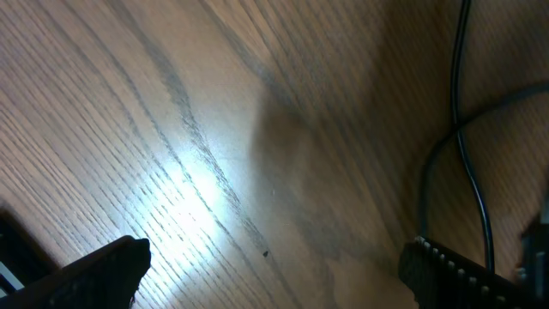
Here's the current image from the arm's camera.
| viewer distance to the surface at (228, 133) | 0.18 m |
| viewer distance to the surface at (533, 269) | 0.19 m |
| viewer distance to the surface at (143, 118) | 0.18 m |
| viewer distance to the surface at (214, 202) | 0.18 m |
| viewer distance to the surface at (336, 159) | 0.18 m |
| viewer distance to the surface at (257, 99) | 0.17 m |
